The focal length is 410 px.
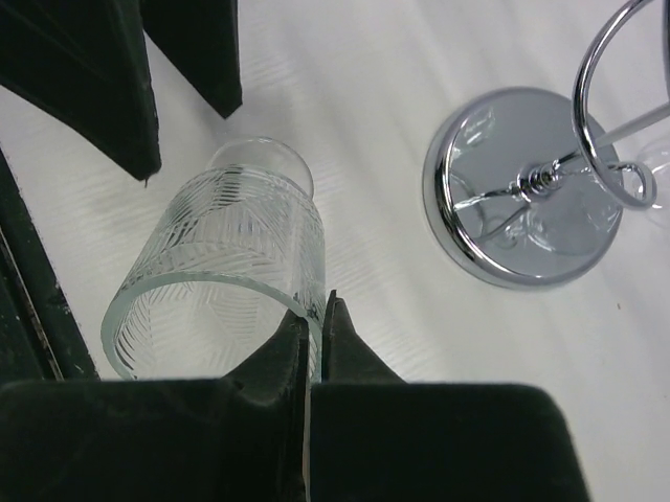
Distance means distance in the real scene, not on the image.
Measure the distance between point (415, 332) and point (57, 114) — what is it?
23.2 centimetres

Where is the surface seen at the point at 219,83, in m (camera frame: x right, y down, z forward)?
(-0.060, -0.087, 0.208)

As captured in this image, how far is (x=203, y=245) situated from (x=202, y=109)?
0.622ft

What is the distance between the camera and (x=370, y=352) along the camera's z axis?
0.307ft

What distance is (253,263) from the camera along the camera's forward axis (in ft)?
0.404

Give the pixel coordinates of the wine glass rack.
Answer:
(513, 198)

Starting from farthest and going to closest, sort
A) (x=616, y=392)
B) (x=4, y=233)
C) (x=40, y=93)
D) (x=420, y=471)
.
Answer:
1. (x=616, y=392)
2. (x=4, y=233)
3. (x=40, y=93)
4. (x=420, y=471)

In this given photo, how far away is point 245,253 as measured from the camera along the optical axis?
0.125 metres

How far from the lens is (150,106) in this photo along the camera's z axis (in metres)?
0.140

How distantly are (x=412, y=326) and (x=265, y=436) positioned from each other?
0.809ft

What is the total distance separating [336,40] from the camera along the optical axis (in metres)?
0.295

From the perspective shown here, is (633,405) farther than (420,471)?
Yes

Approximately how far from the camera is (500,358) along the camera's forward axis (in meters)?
0.290

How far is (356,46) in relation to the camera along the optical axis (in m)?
0.297

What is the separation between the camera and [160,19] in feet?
0.632

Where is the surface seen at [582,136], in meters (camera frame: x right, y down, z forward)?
(0.099, -0.047, 0.164)

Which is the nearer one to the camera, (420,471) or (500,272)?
(420,471)

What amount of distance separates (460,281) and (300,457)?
9.75 inches
